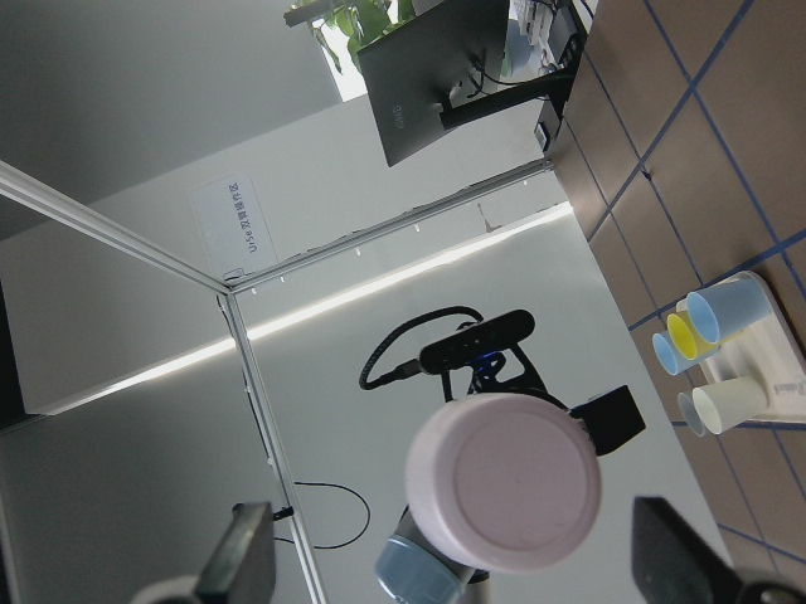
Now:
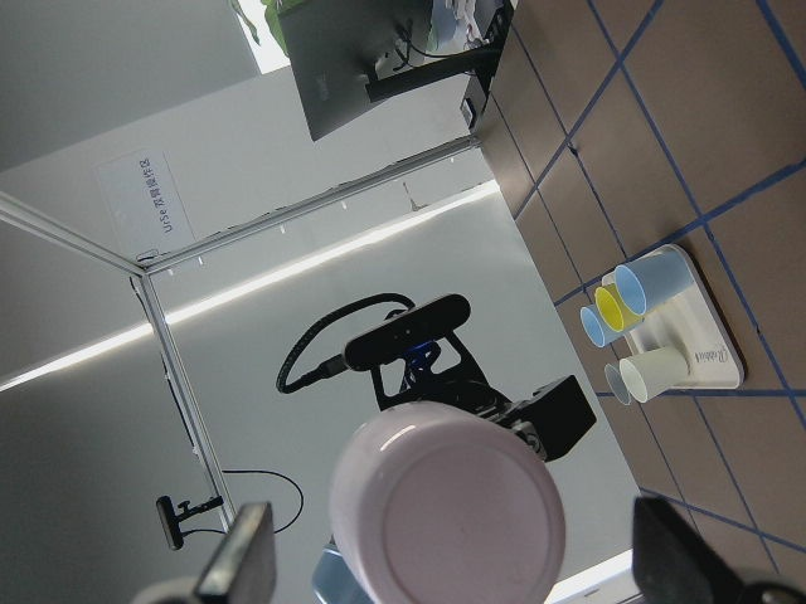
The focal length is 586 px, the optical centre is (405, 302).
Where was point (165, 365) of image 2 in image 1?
[245, 379]
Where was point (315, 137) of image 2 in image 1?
[391, 163]
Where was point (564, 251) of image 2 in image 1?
[638, 275]
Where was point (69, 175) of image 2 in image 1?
[166, 198]
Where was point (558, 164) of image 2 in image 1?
[632, 187]
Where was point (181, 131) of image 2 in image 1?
[267, 157]
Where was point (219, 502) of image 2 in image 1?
[290, 512]
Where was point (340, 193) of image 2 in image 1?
[414, 216]
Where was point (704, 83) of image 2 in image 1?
[779, 109]
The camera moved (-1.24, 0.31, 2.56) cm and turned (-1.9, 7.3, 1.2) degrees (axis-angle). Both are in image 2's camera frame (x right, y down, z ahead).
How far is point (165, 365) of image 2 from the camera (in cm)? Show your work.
Match in image 1: (245, 379)
Lens distortion: small
Corrected for the turn = (245, 379) rotated by (1.9, -7.3, -1.2) degrees = (164, 367)
Shift in y = 367 - 365 = 2 px, too small to triangulate
Depth ~ 146.3 cm
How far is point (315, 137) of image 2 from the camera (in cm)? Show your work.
Match in image 1: (391, 163)
Lens distortion: small
Corrected for the turn = (391, 163) rotated by (1.9, -7.3, -1.2) degrees = (312, 142)
Shift in y = 142 - 137 = 5 px, too small to triangulate
Depth ~ 143.2 cm
